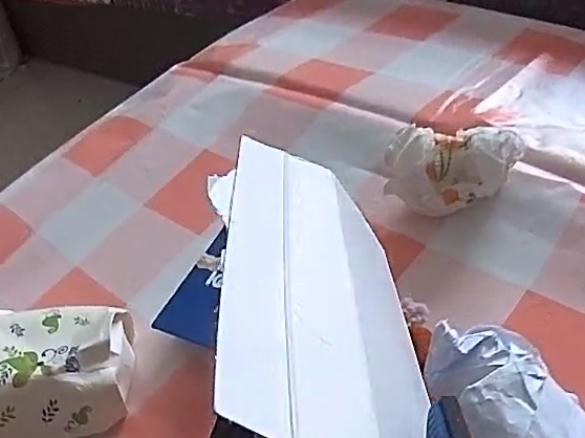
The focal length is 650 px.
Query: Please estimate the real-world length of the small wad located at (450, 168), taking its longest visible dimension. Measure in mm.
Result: 65 millimetres
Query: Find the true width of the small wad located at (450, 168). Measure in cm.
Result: 3.8 centimetres
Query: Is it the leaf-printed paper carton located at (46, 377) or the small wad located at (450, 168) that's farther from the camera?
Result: the small wad
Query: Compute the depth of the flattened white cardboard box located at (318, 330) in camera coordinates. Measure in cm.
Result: 12.0 centimetres
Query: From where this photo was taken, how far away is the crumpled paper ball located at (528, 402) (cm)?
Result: 18.8 centimetres
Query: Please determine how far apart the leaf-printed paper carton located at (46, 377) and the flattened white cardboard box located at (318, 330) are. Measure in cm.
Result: 18.8 centimetres
